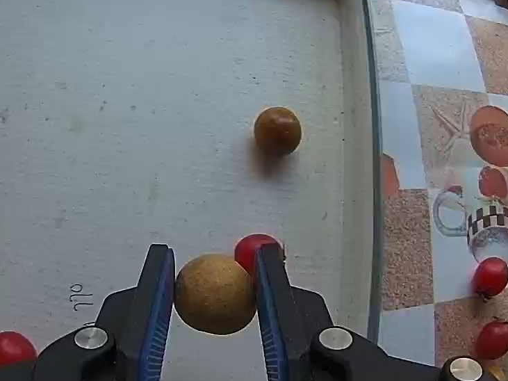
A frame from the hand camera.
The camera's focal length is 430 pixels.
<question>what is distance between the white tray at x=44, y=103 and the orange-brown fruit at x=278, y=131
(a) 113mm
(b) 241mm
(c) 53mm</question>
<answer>(a)</answer>
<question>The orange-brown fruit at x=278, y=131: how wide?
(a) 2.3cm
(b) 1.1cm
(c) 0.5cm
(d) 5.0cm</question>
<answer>(a)</answer>
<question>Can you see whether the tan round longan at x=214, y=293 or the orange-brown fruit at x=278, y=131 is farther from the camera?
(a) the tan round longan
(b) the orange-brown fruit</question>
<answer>(b)</answer>
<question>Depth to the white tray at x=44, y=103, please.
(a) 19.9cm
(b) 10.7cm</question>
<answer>(a)</answer>
